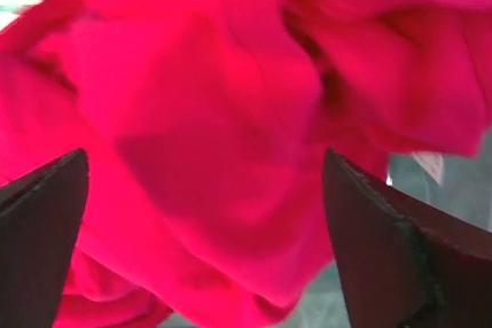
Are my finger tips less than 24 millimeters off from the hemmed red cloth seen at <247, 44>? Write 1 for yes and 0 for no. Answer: 0
